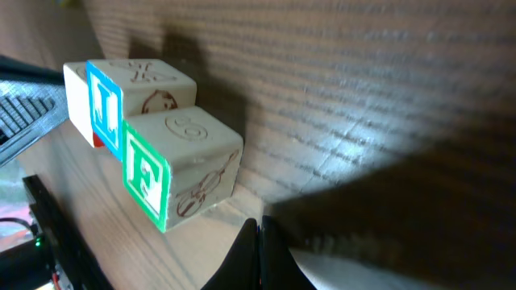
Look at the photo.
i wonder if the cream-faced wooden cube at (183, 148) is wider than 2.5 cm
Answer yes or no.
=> Yes.
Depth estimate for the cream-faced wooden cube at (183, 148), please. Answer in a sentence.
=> It's roughly 7.9 cm from the lens.
